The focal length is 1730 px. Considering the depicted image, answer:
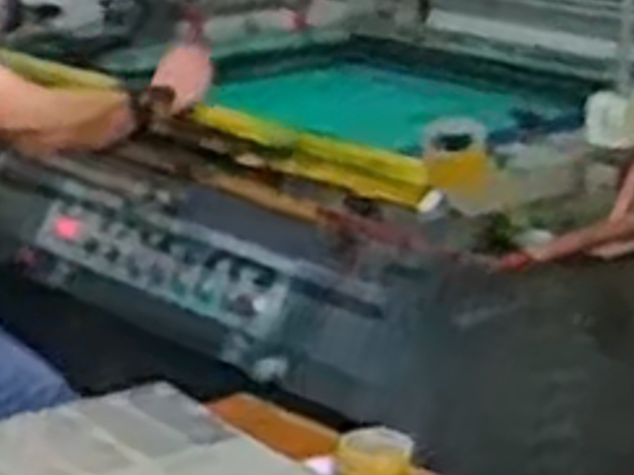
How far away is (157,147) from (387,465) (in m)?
0.68

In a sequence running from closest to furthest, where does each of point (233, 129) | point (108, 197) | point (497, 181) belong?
point (497, 181) → point (233, 129) → point (108, 197)

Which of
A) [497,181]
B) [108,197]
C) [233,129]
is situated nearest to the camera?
[497,181]

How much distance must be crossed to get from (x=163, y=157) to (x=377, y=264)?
1.380ft

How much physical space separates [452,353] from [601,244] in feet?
0.86

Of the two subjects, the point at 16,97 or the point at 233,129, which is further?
the point at 233,129

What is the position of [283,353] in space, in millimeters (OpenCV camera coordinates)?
(-52, 176, 2624)

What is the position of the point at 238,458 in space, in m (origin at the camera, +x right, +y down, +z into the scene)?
(-0.098, 0.275, 2.154)

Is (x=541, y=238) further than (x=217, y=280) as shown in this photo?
No

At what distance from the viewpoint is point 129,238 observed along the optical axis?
9.696ft

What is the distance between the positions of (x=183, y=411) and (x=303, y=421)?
0.28 meters

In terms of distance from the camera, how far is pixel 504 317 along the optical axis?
250.6 cm

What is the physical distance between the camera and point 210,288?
2.80 meters

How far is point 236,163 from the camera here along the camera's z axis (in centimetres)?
261.8

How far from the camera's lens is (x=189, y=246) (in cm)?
283.7

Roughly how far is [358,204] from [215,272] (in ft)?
1.32

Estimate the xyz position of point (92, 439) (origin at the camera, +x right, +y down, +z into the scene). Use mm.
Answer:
(-304, 274, 2336)

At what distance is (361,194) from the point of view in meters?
2.47

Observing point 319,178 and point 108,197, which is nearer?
point 319,178

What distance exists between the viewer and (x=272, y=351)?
103.75 inches

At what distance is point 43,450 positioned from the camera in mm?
2277

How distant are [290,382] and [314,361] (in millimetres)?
51

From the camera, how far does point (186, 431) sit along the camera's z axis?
2302 mm
